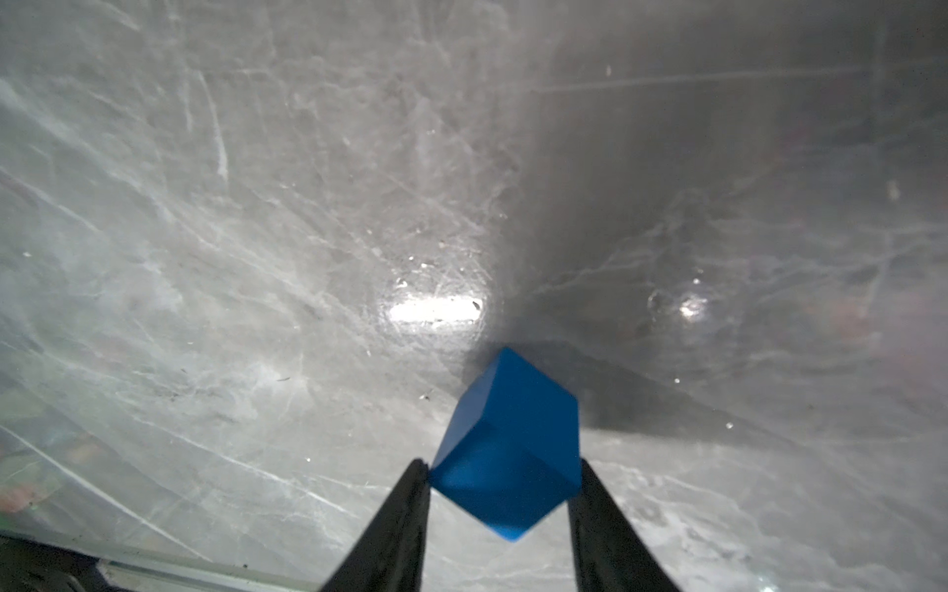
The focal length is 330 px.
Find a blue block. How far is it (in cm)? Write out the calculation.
Location: (511, 405)
Edges: (469, 512), (562, 388)
Apparent size = √((562 - 469)² + (512 - 388)²) = 155 px
Actual size ≈ 4.0 cm
Distance from the camera = focal length × actual size / apparent size = 330 × 4.0 / 155 = 8.5 cm
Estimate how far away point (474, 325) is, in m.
0.10
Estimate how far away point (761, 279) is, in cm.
8.2
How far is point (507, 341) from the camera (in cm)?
10.3
